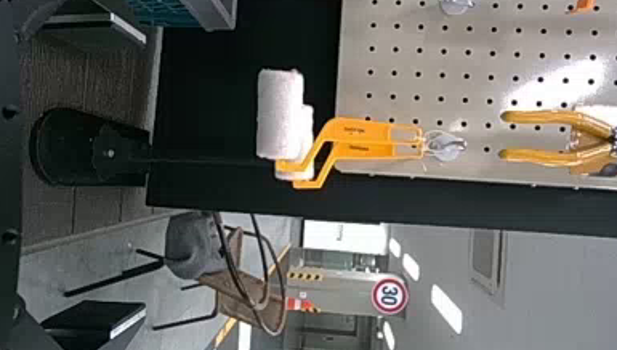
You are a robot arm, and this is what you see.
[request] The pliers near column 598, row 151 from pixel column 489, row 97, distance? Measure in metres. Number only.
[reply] 0.13
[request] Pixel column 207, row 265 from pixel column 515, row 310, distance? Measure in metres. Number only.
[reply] 2.24
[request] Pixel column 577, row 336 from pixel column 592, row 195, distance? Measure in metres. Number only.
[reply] 2.12
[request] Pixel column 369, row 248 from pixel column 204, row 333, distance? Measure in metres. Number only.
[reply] 3.01
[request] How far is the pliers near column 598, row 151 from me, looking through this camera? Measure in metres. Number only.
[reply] 0.32
